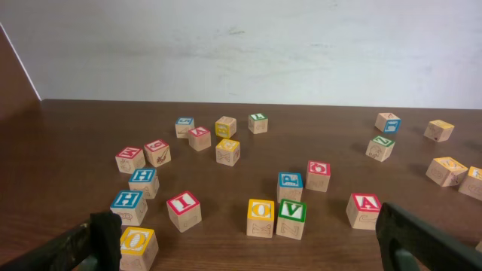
Input: Quick one: in the image, is the block seen at x=183, y=204 right of the small cube seen at x=446, y=172 or left of it?
Output: left
Input: Is the width of the block seen at x=183, y=204 too great for fingers that open to 2cm? True or false?
Output: true
